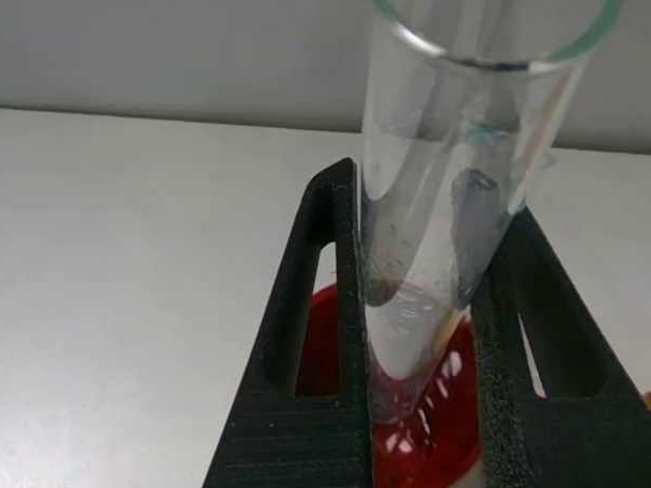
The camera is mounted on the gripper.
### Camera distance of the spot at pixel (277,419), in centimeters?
That's 8.1 centimeters.

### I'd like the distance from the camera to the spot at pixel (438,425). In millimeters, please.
Estimated at 283 millimeters.

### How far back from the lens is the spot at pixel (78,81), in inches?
Estimated at 14.8 inches.

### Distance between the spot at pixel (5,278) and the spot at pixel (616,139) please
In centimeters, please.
I get 34.9 centimeters.

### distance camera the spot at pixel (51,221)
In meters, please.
Maybe 0.367 meters.

